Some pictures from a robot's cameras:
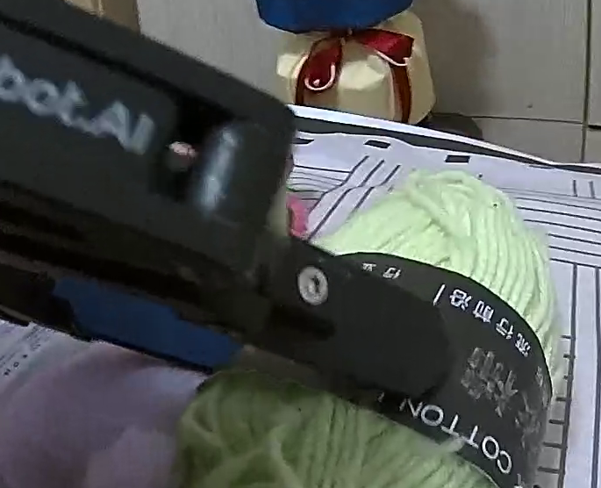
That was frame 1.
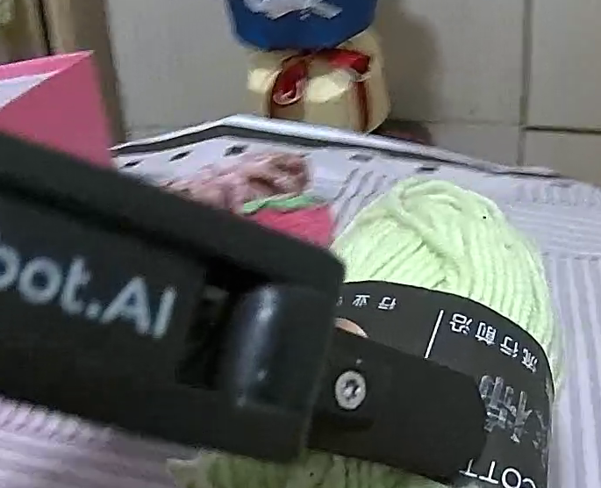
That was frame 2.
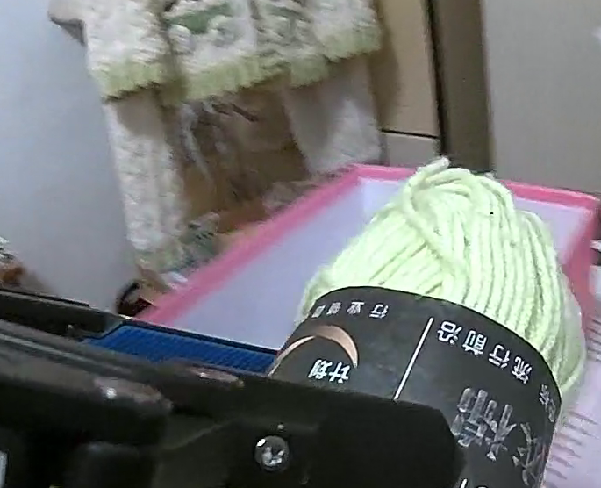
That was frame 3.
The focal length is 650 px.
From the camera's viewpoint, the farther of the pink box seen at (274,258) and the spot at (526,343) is the pink box seen at (274,258).
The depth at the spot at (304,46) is 1199 millimeters.
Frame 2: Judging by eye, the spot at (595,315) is 311 millimeters from the camera.
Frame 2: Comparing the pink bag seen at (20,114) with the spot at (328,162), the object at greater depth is the spot at (328,162).
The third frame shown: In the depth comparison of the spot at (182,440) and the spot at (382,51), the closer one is the spot at (182,440).
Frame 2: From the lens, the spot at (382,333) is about 122 millimeters away.
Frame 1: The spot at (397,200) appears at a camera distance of 163 millimeters.
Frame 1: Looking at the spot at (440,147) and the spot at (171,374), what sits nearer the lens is the spot at (171,374).
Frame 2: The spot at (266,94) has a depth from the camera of 860 millimeters.
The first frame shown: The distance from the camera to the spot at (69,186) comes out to 50 millimeters.
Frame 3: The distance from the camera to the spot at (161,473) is 65 millimeters.
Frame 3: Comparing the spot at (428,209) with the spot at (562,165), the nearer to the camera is the spot at (428,209).
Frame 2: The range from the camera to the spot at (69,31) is 1235 millimeters.
